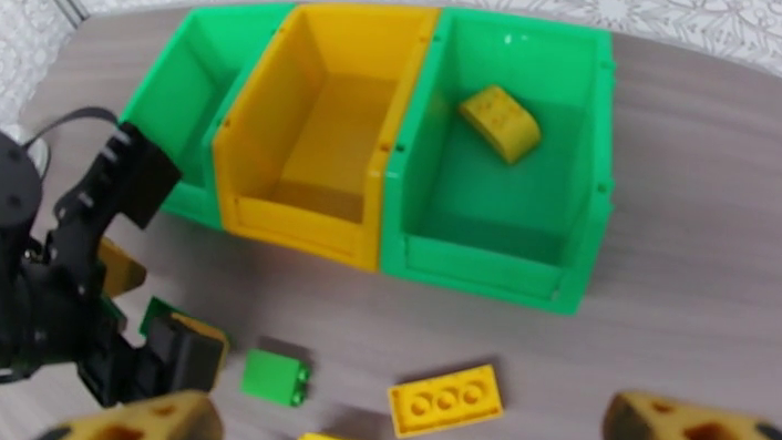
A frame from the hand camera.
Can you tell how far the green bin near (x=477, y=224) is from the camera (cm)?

31.4 centimetres

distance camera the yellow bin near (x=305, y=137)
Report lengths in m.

0.368 metres

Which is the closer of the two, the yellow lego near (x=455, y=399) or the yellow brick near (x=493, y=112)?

the yellow lego

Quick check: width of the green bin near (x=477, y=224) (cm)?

12.0 centimetres

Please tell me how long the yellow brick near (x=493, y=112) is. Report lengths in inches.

2.2 inches

